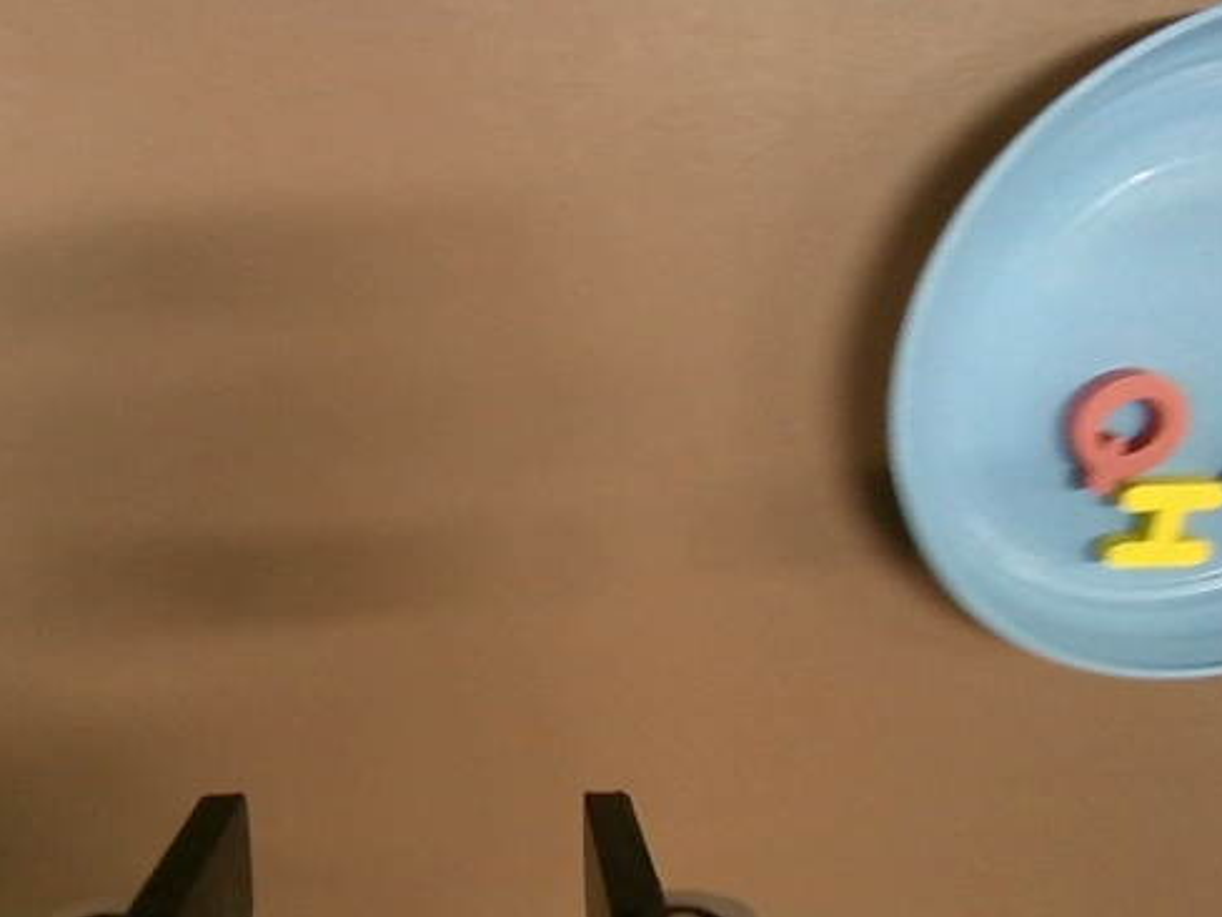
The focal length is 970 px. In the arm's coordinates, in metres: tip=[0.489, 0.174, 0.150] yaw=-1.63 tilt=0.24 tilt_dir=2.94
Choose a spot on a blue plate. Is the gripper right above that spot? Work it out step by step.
Blue plate: at (1110, 249)
Where the gripper would land: (455, 498)
Gap right in the picture: about 0.192 m
Gap up in the picture: about 0.077 m
Picture right, in the arm's axes = (cos(yaw), sin(yaw)) = (cos(-1.63), sin(-1.63)) = (-0.059, -0.998)
Picture up, in the arm's axes = (-sin(yaw), cos(yaw)) = (0.998, -0.059)
Move = gap right * picture right + gap up * picture up = 0.192 * (-0.059, -0.998) + 0.077 * (0.998, -0.059) = (0.066, -0.196) m
Target = tip + move = (0.489, 0.174) + (0.066, -0.196) = (0.555, -0.022) m
Length of the move = sqrt(0.066^2 + (-0.196)^2) = 0.207 m
Lined up (within 0.02 m)? 0.207 >= 0.02, so no
